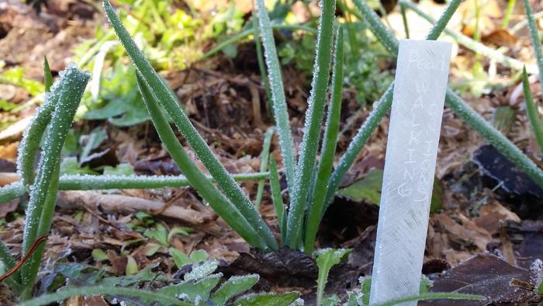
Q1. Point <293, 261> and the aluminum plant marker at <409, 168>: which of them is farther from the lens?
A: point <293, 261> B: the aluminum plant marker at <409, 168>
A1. A: point <293, 261>

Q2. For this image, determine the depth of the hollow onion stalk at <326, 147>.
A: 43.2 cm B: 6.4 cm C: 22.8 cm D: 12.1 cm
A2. A: 43.2 cm

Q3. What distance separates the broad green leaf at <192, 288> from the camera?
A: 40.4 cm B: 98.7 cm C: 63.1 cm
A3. A: 40.4 cm

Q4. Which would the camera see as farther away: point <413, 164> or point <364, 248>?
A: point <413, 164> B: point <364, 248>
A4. B: point <364, 248>

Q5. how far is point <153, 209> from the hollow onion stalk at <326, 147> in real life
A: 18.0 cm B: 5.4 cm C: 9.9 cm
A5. A: 18.0 cm

